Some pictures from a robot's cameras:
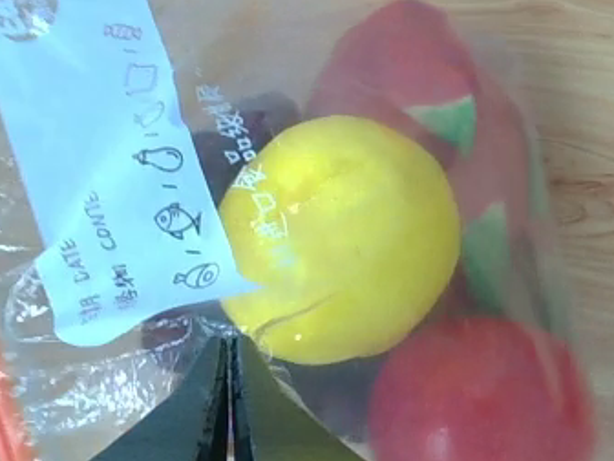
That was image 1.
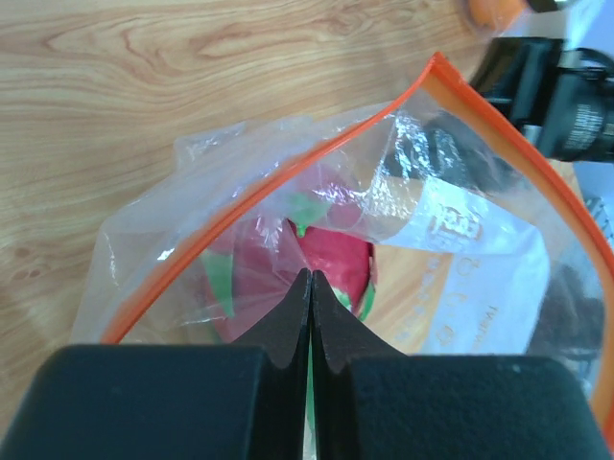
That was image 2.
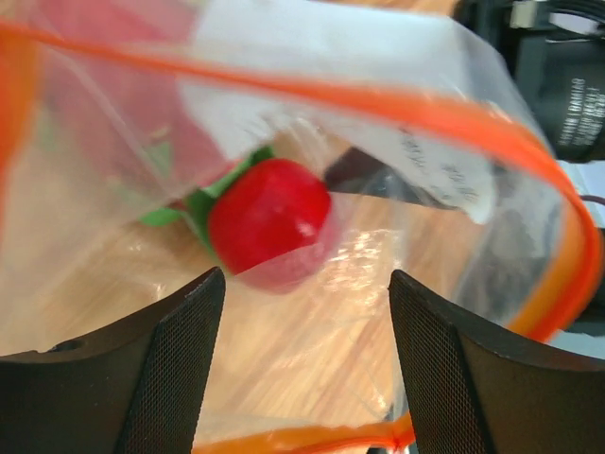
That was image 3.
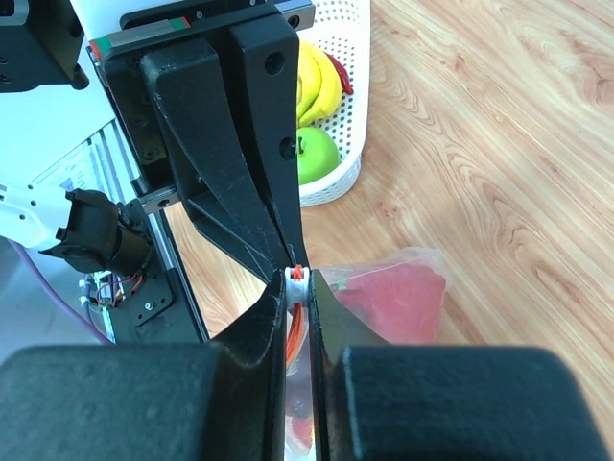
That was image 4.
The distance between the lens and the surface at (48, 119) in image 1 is 198 millimetres.
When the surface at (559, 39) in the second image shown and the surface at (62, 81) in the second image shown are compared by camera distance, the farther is the surface at (559, 39) in the second image shown.
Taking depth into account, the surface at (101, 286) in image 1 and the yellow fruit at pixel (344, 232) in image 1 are 65 millimetres apart.
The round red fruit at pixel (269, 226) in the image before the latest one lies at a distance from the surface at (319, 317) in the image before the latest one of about 118 millimetres.
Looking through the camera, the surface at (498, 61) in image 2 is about 245 millimetres away.
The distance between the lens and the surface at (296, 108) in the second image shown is 284 millimetres.
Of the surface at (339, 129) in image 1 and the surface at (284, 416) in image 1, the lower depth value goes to the surface at (284, 416) in image 1.
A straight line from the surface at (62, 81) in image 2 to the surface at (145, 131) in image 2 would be 46 millimetres long.
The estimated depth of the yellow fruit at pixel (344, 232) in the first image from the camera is 190 millimetres.
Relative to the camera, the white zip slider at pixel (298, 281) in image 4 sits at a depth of 134 millimetres.
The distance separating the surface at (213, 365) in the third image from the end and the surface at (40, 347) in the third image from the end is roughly 194 millimetres.
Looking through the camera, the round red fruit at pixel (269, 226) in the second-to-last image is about 198 millimetres away.
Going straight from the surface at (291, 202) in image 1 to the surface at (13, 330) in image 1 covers 85 millimetres.
